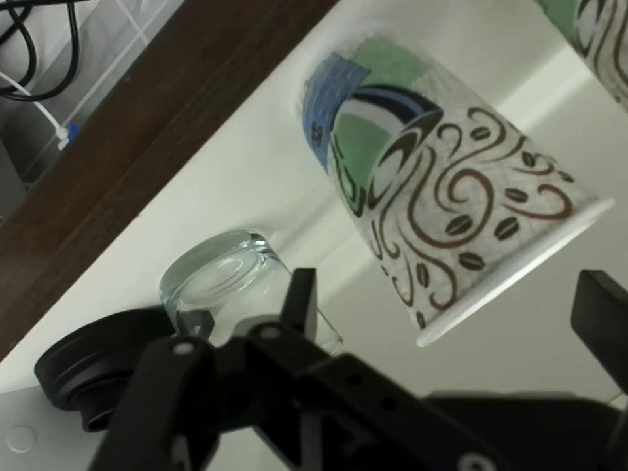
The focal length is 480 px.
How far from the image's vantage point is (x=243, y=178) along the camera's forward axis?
9.36 inches

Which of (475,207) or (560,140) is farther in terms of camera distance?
(560,140)

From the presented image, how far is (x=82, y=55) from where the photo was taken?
0.745 m

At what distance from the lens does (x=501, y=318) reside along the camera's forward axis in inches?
17.06

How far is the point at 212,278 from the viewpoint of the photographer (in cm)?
28.9

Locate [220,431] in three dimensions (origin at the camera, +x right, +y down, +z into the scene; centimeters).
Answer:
(-2.2, 4.7, 11.6)

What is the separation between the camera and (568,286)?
406mm

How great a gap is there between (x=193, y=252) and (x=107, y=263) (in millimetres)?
47

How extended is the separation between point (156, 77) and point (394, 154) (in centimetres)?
11.4

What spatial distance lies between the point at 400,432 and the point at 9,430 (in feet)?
0.917

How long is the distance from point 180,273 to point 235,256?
0.032 m

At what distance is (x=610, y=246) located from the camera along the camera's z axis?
39.1cm

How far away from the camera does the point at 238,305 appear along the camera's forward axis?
31.0 centimetres

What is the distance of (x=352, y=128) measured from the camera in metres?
0.176

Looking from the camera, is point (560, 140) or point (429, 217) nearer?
point (429, 217)

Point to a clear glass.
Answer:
(227,280)

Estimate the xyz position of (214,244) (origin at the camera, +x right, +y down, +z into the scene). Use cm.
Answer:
(-5.5, 0.5, 27.3)

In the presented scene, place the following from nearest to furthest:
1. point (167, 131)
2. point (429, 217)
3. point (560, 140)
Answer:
point (429, 217), point (167, 131), point (560, 140)
